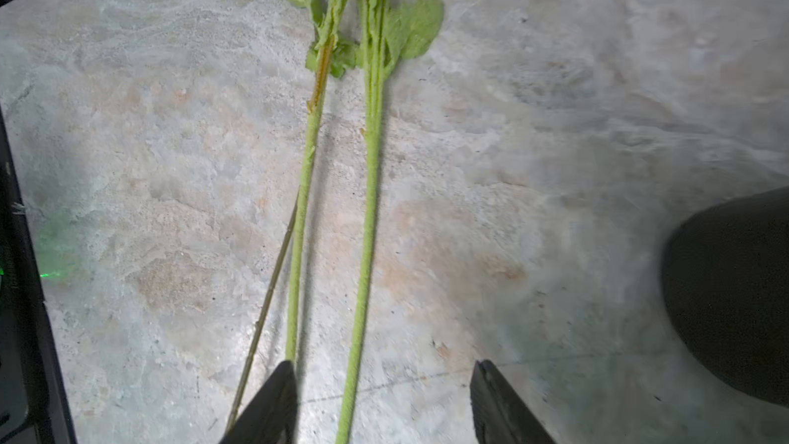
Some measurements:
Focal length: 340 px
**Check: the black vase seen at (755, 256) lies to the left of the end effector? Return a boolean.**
False

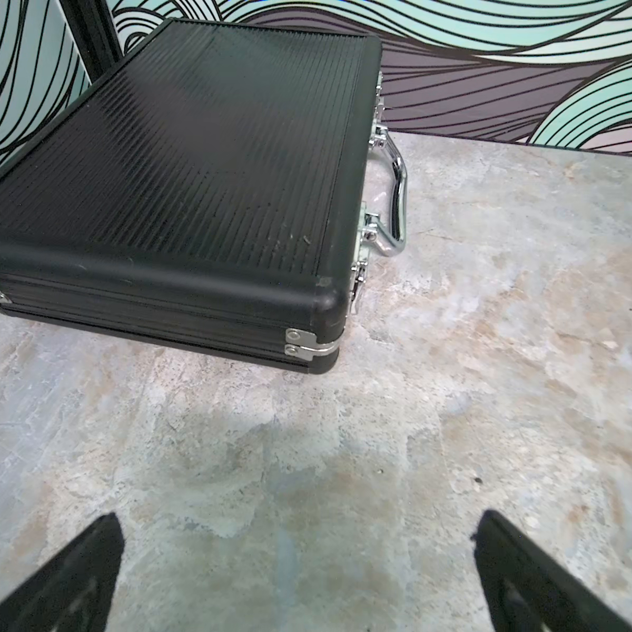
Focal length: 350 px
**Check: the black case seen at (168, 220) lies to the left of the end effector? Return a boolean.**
True

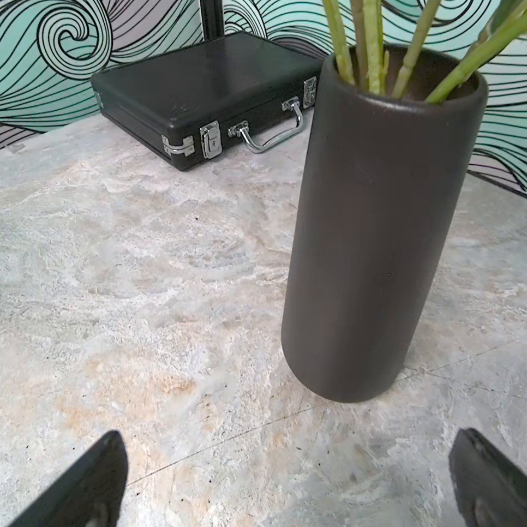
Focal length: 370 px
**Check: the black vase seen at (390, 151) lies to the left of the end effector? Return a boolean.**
False

